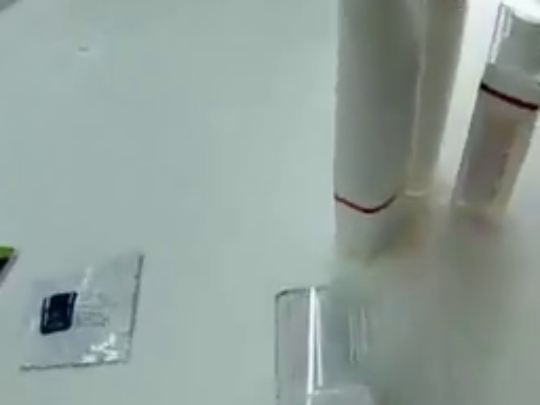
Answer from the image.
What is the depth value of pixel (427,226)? The camera's distance to pixel (427,226) comes out to 22.9 cm.
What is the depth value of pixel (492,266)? The camera's distance to pixel (492,266) comes out to 20.7 cm.
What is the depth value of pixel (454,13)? The camera's distance to pixel (454,13) comes out to 16.4 cm.
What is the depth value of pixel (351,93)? The camera's distance to pixel (351,93) comes out to 15.8 cm.
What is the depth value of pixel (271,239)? The camera's distance to pixel (271,239) comes out to 23.2 cm.
